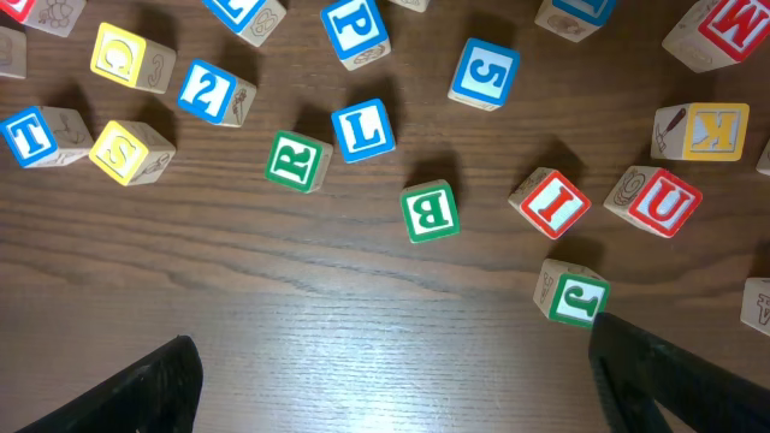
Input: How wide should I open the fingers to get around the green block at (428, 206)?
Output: 31 mm or so.
